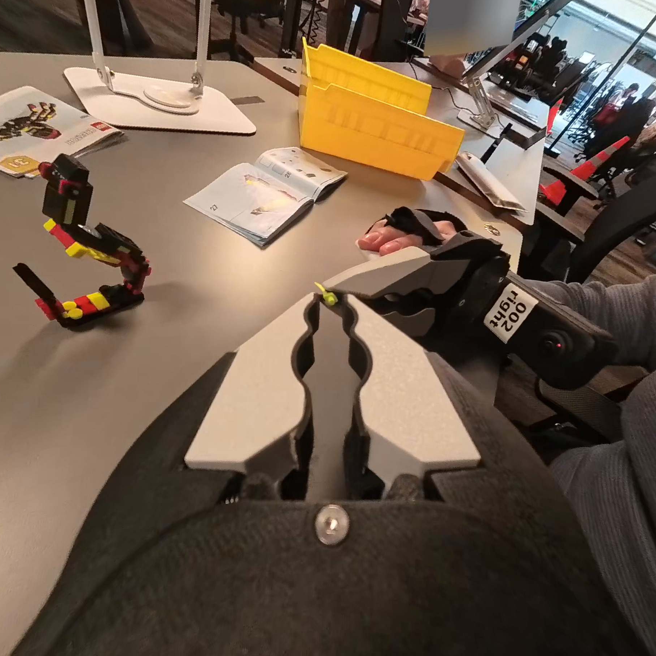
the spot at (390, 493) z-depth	2.3 in.
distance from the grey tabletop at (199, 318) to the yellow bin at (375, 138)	17.7 in.
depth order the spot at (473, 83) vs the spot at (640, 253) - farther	The spot at (640, 253).
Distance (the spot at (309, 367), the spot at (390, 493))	2.2 in.
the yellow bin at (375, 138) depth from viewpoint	19.7 in.
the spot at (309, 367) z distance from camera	4.2 in.
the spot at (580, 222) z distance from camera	116.8 in.
